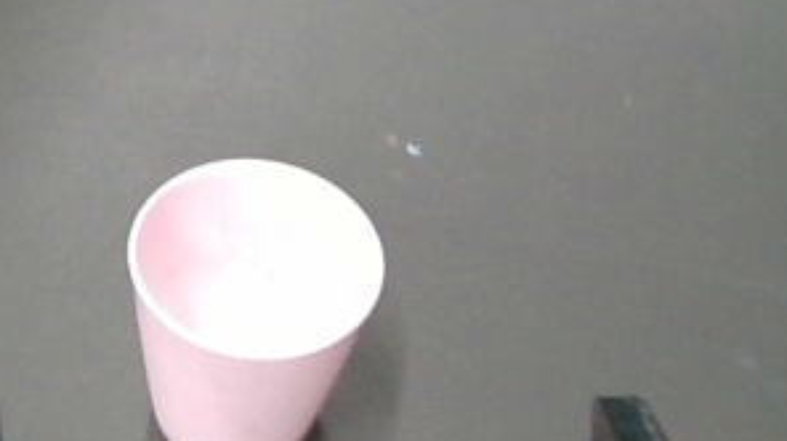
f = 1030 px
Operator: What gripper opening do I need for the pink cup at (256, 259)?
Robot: The pink cup at (256, 259) is approximately 7.1 centimeters in width.
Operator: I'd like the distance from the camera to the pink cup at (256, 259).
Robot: The estimated depth of the pink cup at (256, 259) from the camera is 35.0 centimeters.
